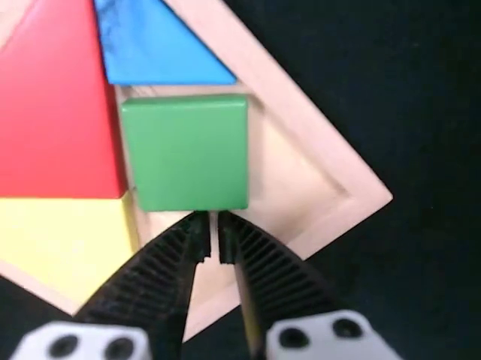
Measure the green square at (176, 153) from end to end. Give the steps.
Physical span ≈ 3.5 cm
Opposite edges: (129, 155), (246, 151)
Span in the image = sqrt((246 - 129)^2 + (155 - 151)^2) = 117 px
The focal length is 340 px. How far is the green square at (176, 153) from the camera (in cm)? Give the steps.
Distance = focal length * physical span / span in the image = 340 * 3.5 / 117 = 10.2 cm
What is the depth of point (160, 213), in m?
0.12
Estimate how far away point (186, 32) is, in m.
0.09
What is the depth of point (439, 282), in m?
0.13
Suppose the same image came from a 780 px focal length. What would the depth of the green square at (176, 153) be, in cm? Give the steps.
Distance = focal length * physical span / span in the image = 780 * 3.5 / 117 = 23.3 cm
